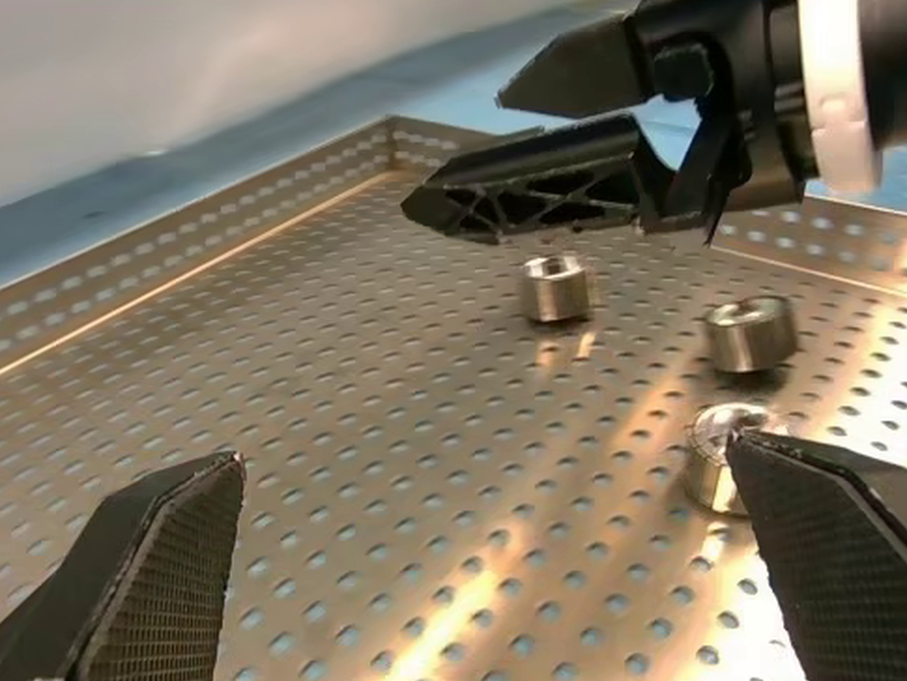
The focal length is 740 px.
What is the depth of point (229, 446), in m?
0.30
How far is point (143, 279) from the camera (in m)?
0.40
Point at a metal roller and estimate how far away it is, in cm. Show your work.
Position in the image: (754, 332)
Endpoints: (710, 343), (796, 326)
Span in pixels = √((796 − 710)² + (343 − 326)²) = 88 px
Physical span ≈ 3.7 cm
Distance from the camera = focal length × physical span ÷ span in pixels = 740 × 3.7 ÷ 88 = 31.1 cm
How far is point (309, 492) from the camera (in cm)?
27.7
